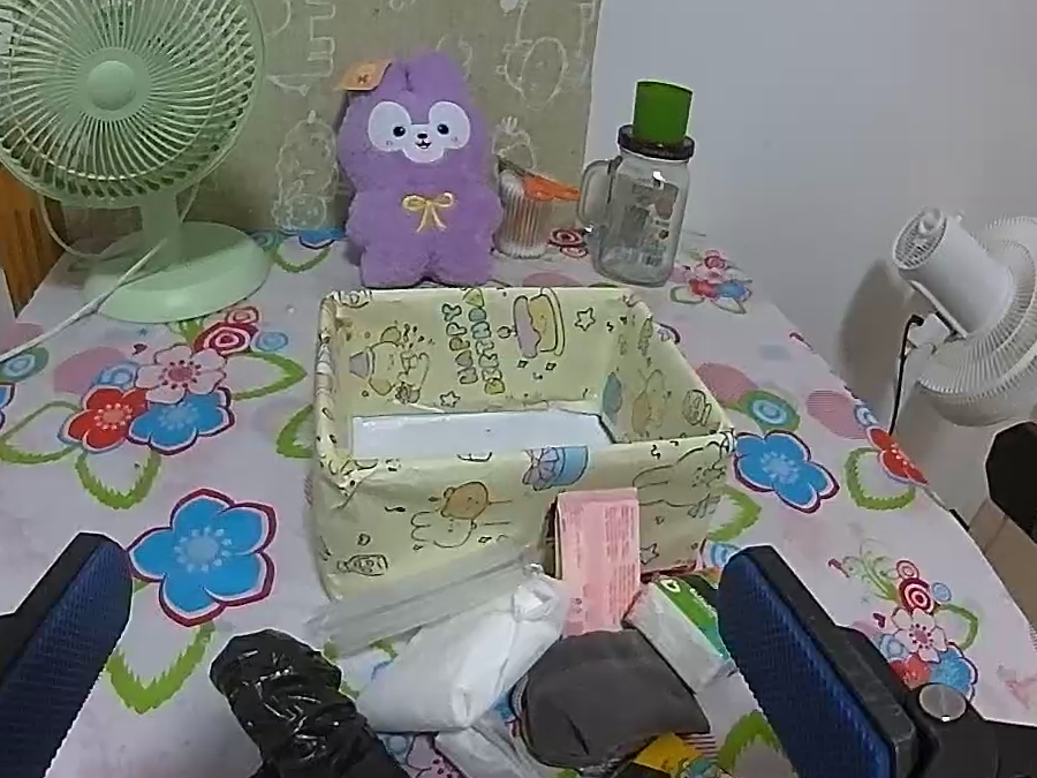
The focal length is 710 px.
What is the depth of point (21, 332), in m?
0.542
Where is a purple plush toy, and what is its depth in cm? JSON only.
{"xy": [414, 137], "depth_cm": 60.4}
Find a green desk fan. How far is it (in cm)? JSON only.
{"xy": [120, 50], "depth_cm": 40.9}
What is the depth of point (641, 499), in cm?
31.8
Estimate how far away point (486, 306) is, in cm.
42.6
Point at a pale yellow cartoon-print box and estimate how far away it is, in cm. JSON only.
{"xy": [478, 346], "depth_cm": 43.5}
